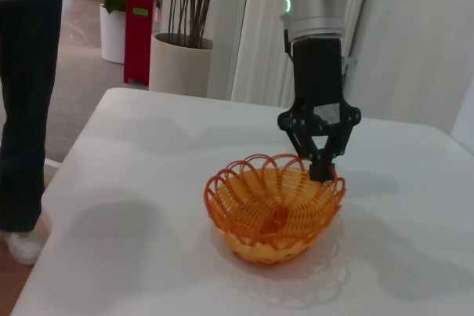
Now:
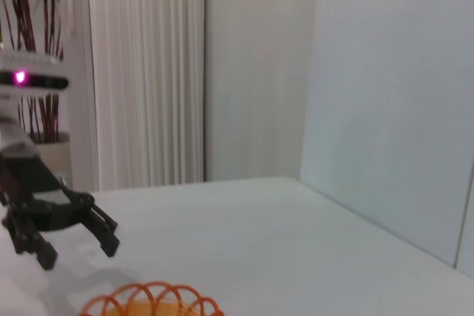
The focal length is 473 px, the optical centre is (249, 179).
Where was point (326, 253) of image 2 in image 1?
[471, 224]
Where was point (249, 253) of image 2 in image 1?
[382, 203]
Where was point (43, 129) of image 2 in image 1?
[189, 33]
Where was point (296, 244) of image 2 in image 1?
[437, 205]
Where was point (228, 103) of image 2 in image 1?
[382, 35]
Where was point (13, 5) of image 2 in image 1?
out of view
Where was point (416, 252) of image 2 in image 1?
out of view
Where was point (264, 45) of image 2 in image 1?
out of view
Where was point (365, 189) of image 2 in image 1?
out of view
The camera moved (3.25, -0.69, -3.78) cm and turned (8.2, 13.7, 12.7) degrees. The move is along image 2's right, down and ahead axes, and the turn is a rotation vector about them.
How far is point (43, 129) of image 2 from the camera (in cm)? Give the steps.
Same point in image 1: (189, 33)
Lens distortion: small
Corrected for the turn = (189, 33) rotated by (-8.2, -13.7, -12.7) degrees = (48, 127)
Shift in x = 48 - 43 = 5 px, too small to triangulate
Depth ~ 226.8 cm
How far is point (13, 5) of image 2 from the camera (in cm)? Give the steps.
Same point in image 1: out of view, so can't triangulate
Depth ~ 188.3 cm
